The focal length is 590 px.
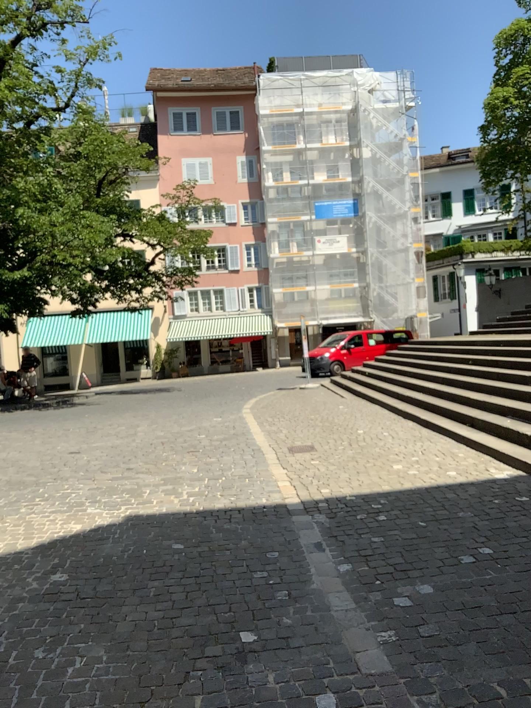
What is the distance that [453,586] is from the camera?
3332 millimetres

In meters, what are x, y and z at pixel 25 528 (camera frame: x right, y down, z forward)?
(-1.94, 1.42, 4.78)

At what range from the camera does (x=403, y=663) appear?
8.59ft

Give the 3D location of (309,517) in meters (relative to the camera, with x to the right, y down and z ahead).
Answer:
(0.35, 1.32, 4.76)

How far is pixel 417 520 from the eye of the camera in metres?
4.48

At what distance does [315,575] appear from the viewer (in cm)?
364

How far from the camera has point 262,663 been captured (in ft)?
8.85

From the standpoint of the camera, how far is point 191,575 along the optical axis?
3.75m

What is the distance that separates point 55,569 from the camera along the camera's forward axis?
3.90 m

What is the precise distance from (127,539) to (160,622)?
1.38 meters

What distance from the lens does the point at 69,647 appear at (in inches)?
116

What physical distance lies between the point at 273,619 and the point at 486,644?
105 centimetres

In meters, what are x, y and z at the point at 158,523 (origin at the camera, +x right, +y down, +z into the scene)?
(-0.88, 1.38, 4.81)

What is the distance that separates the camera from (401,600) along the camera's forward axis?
127 inches
